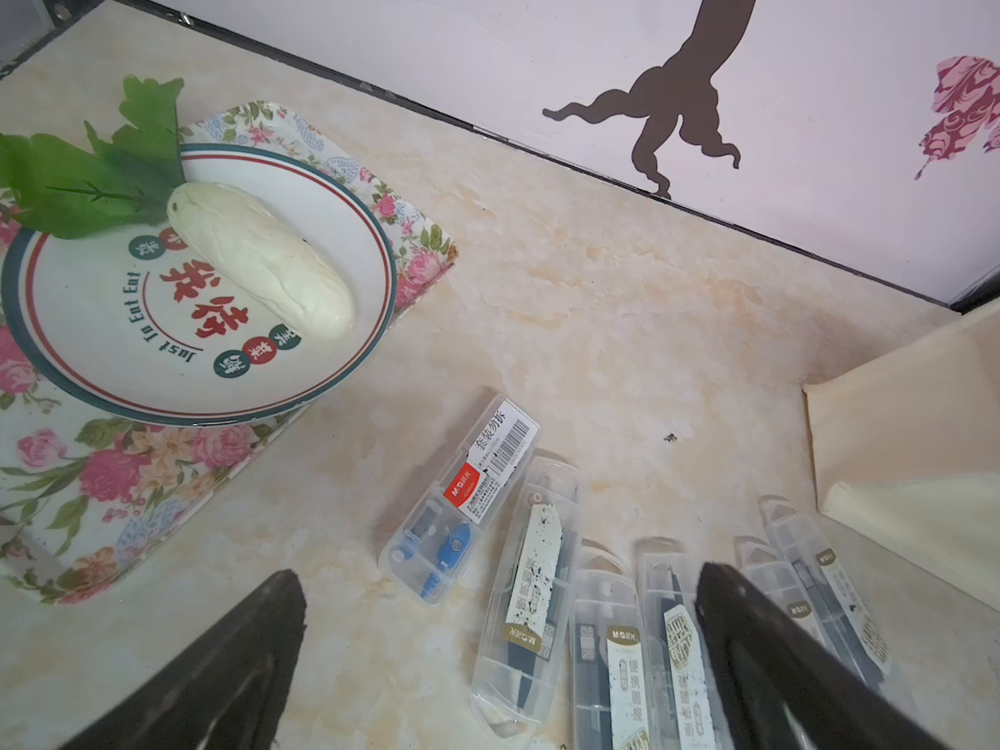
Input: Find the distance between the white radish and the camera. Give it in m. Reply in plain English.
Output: Along the camera's viewing axis, the white radish is 0.235 meters out.
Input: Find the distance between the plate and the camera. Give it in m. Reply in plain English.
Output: Along the camera's viewing axis, the plate is 0.227 meters out.
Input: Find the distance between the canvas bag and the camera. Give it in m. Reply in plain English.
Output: Along the camera's viewing axis, the canvas bag is 0.299 meters out.
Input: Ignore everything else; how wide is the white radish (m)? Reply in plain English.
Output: The estimated width of the white radish is 0.042 meters.
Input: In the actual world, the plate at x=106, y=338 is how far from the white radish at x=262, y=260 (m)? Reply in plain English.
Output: The plate and the white radish are 0.091 meters apart.
